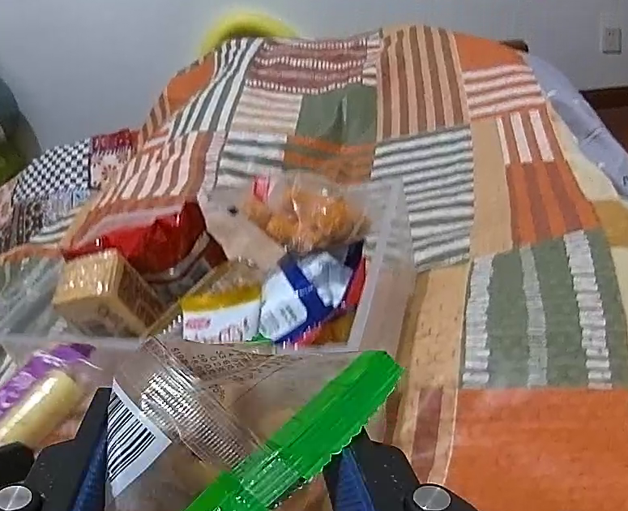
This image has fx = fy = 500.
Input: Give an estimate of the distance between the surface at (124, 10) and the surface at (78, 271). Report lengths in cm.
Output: 145.2cm
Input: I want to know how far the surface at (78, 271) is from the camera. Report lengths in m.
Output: 0.315m
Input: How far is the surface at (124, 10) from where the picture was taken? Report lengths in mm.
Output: 1428mm
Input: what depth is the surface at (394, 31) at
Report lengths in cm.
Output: 78.7cm
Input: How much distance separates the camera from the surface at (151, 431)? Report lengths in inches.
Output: 3.9in
